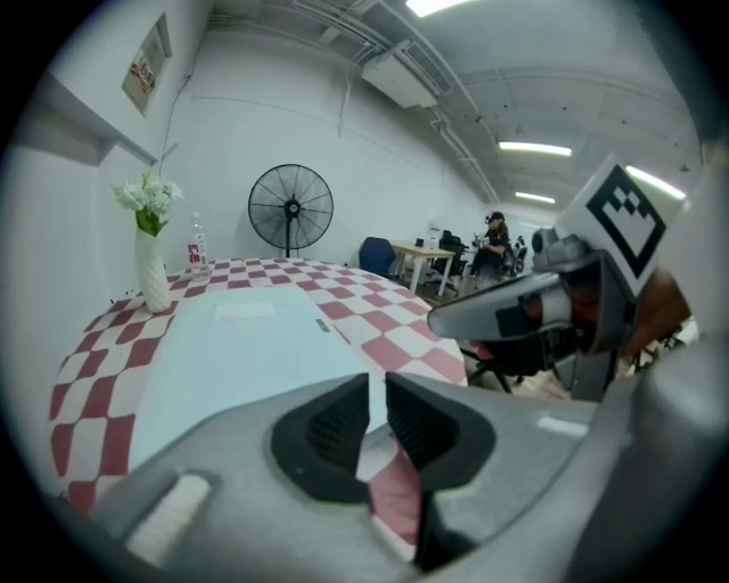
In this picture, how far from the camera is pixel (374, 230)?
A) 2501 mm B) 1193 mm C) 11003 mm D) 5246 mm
A

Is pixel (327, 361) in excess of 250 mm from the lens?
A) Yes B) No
B

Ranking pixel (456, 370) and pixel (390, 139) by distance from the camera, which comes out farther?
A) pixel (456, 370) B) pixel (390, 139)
B

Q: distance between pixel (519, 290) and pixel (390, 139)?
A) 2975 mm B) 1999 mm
A

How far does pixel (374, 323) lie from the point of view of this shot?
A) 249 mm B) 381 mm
B

